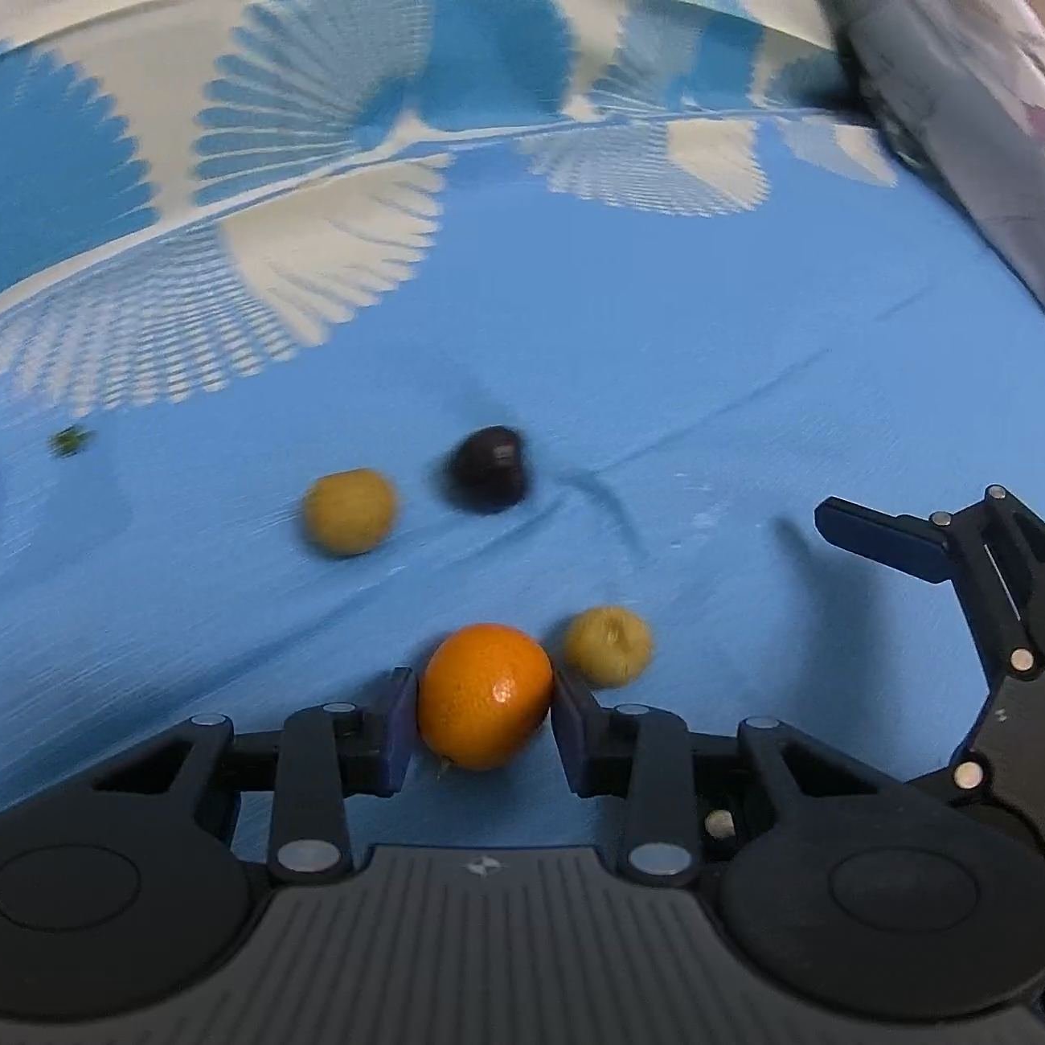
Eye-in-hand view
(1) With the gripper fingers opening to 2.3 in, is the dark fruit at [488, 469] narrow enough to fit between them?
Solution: yes
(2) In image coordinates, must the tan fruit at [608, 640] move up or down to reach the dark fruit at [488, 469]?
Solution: up
